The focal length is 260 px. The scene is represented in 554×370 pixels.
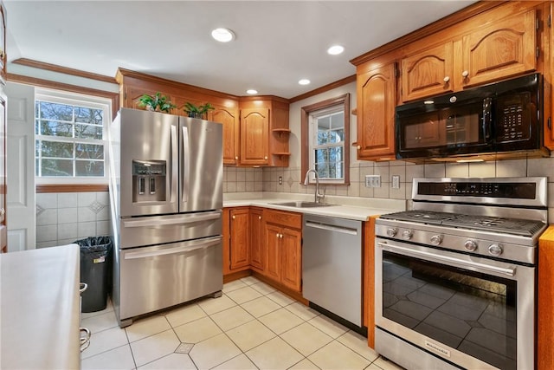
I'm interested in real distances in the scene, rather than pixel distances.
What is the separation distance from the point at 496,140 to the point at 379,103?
0.88 metres

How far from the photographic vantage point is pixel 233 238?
117 inches

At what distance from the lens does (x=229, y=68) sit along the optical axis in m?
2.59

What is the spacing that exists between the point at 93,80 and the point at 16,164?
1.14m

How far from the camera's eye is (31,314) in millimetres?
609

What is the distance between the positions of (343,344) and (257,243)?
1399 millimetres

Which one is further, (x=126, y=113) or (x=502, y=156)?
(x=126, y=113)

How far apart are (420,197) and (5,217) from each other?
2.96 meters

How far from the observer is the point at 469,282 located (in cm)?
140

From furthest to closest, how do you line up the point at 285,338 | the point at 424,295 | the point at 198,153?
1. the point at 198,153
2. the point at 285,338
3. the point at 424,295

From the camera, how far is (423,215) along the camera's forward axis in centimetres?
185

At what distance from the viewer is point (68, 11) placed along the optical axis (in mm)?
1734

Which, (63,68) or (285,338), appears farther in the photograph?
(63,68)

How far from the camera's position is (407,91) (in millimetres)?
1981

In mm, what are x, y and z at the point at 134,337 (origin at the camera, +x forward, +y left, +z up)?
(1995, 1086, -1162)

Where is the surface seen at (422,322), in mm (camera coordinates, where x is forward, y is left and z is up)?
(1584, -883, -833)

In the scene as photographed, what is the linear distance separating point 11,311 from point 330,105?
2.99 m

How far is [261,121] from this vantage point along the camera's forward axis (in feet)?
11.3

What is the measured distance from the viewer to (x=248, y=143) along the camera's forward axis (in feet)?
11.3

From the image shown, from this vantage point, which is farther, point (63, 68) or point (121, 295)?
point (63, 68)

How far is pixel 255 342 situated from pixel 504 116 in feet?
7.14

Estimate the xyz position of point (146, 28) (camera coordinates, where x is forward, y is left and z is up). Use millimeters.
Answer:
(1903, 948, 1140)

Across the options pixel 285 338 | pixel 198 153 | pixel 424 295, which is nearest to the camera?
pixel 424 295
